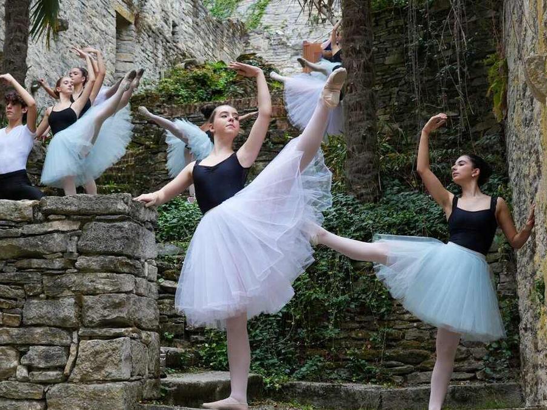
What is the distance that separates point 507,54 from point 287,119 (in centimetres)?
443

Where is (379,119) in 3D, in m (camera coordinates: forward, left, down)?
(10.24, -1.40, -1.13)

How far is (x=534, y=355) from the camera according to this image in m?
4.67

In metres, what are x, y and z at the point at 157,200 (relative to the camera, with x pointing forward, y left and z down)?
(4.59, 0.69, -0.03)

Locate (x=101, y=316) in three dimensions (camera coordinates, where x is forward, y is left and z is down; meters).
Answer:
(4.62, 1.03, 0.67)

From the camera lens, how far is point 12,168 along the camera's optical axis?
5.85m

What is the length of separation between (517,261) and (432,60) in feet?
15.4

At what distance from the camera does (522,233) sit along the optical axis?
14.3 ft

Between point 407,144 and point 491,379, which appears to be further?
point 407,144

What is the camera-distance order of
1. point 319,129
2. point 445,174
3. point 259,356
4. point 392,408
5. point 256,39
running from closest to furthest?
1. point 319,129
2. point 392,408
3. point 259,356
4. point 445,174
5. point 256,39

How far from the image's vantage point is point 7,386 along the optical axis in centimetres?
463

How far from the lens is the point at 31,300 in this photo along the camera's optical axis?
4.73 metres

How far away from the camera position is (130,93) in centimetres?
701

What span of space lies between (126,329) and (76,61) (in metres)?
11.4

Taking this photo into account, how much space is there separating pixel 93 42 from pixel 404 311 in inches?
417

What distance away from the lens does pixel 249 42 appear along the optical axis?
2346 cm

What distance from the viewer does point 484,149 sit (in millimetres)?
8528

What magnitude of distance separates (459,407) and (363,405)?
709 mm

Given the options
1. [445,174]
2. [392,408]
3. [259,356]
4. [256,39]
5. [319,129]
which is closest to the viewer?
[319,129]

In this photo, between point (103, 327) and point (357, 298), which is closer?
point (103, 327)

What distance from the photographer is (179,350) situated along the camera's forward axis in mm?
6543

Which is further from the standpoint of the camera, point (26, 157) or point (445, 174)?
point (445, 174)

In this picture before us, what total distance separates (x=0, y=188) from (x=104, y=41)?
35.6 feet
